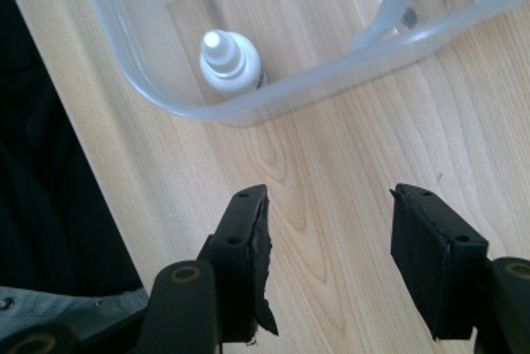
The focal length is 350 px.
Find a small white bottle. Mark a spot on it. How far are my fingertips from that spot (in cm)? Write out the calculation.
Where the fingertips would meet: at (329, 207), depth ≈ 11.2 cm
Small white bottle: at (231, 64), depth ≈ 15.9 cm
Ahead = object depth - fingertip depth = 15.9 - 11.2 = 4.7 cm
Right of the fingertips ≈ -4.1 cm
Down from the fingertips ≈ -6.3 cm
Total distance = √(ahead² + right² + down²) = √(4.7² + (-4.1)² + (-6.3)²) = 8.9 cm
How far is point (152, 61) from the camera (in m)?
0.228
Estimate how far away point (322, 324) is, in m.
0.247
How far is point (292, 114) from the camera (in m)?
0.234
